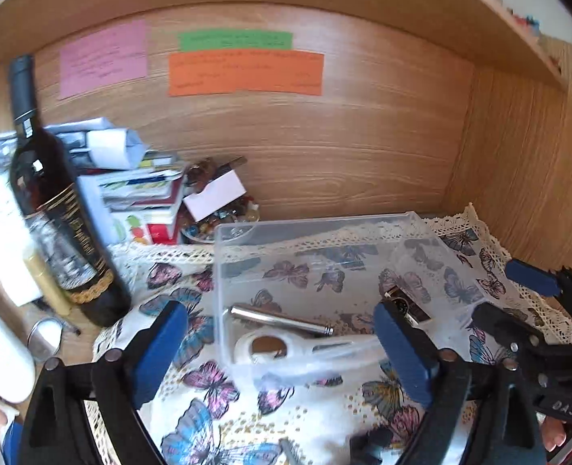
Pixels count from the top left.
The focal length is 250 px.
Which of these two is further from the camera: the spot at <268, 315>, the spot at <208, 265>? Answer: The spot at <208, 265>.
Guess how far the spot at <207, 327> is from the lens. Answer: 228 millimeters.
How far back from the lens is the spot at <75, 267>? Answer: 164 millimeters.
I'm trying to tell which is farther from the camera, the spot at <460, 342> or the spot at <118, 119>. Answer: The spot at <118, 119>.
Depth to the spot at <205, 61>, please. Answer: 248 millimeters.
